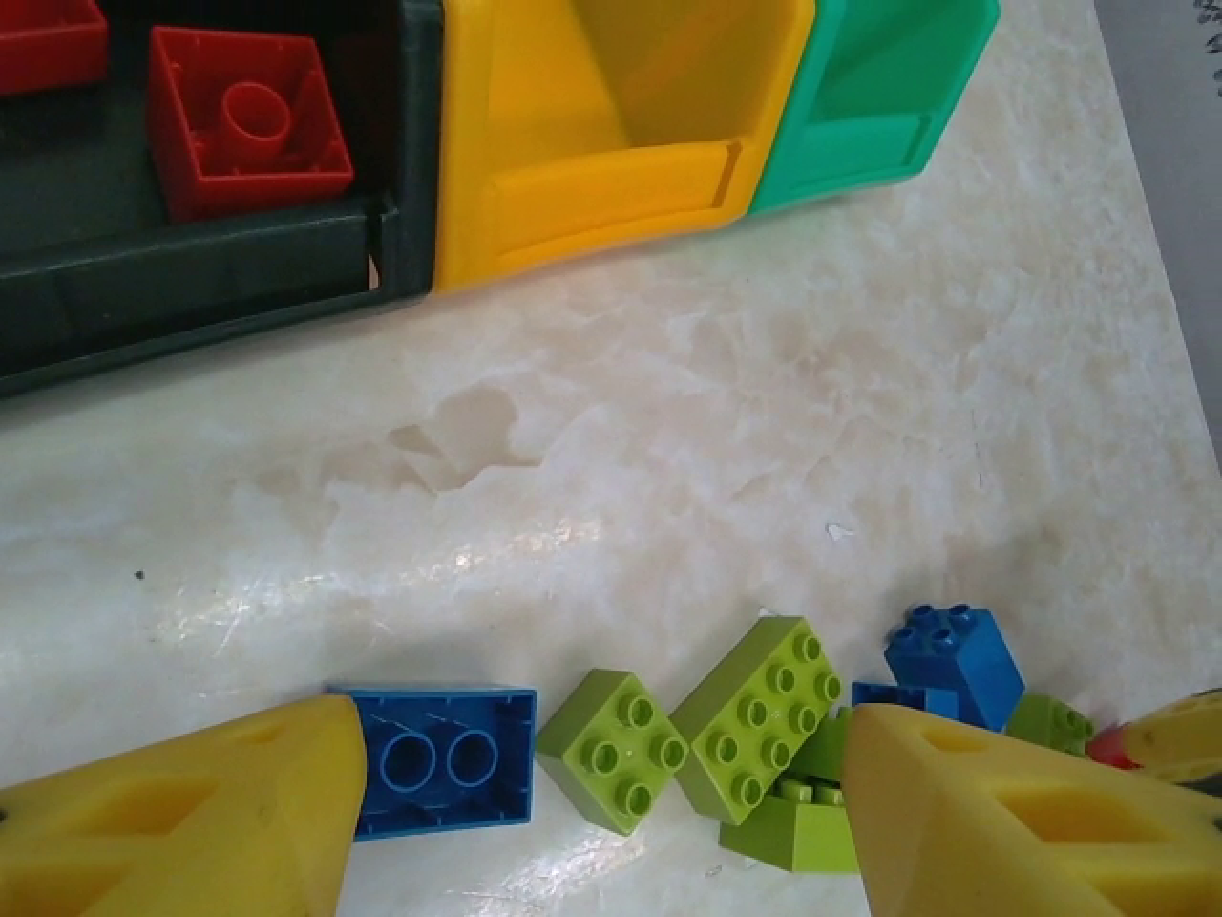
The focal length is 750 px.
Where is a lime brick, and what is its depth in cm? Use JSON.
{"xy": [608, 746], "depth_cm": 20.1}
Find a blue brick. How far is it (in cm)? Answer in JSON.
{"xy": [951, 648], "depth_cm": 28.2}
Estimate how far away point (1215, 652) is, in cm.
49.0
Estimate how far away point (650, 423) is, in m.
0.26
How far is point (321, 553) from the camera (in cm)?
18.9
